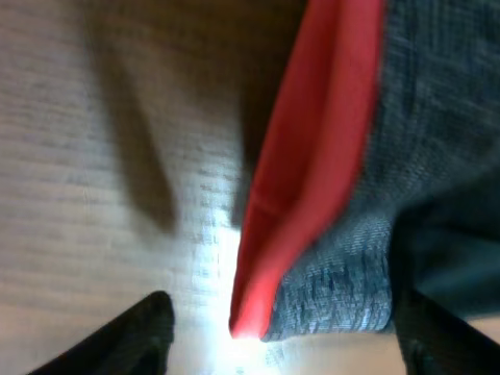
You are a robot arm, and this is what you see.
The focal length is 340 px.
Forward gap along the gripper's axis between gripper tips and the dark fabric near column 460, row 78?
around 3.0 centimeters
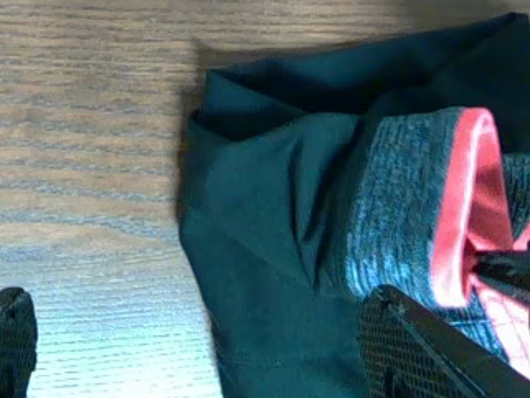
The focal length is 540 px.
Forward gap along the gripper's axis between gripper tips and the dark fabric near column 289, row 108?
around 17.2 centimeters
